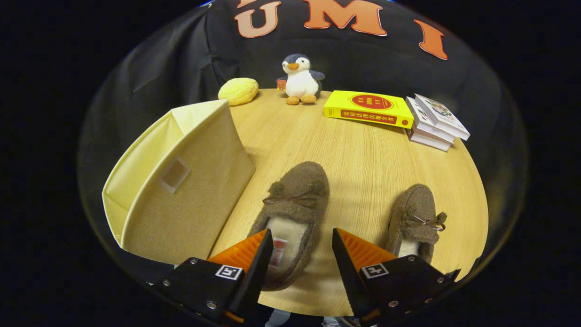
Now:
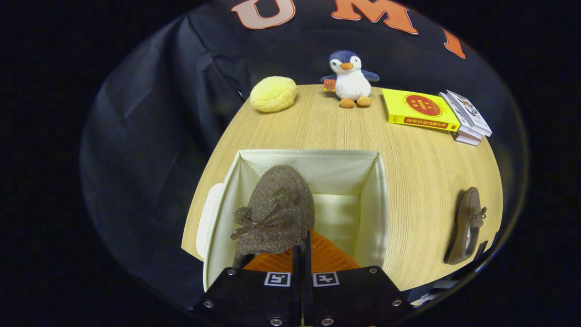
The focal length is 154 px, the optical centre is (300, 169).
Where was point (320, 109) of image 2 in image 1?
[268, 105]
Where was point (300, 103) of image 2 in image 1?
[256, 101]
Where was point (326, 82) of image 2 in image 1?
[279, 82]
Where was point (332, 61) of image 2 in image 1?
[283, 63]
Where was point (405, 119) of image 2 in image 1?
[342, 112]
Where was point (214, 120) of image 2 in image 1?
hidden
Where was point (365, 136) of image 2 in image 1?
[291, 125]
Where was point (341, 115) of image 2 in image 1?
[282, 110]
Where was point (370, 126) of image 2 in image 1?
[302, 118]
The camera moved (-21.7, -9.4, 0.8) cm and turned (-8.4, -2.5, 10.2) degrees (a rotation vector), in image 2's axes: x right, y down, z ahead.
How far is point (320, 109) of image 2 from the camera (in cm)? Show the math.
Same point in image 1: (268, 105)
Lens distortion: too large to triangulate
Depth by eye ≈ 47.5 cm
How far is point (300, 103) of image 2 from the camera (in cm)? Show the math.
Same point in image 1: (256, 101)
Lens distortion: too large to triangulate
Depth by eye ≈ 50.9 cm
